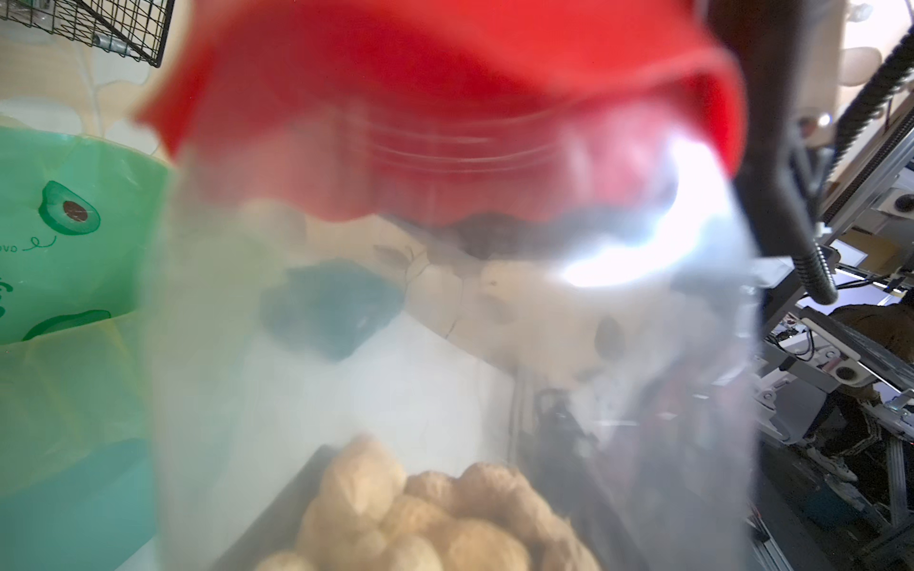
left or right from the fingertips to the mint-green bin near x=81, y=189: left
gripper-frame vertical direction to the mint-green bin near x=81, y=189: up
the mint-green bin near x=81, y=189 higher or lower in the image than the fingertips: higher
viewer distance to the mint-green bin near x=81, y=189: 10.5 inches
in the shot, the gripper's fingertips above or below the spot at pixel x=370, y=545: above
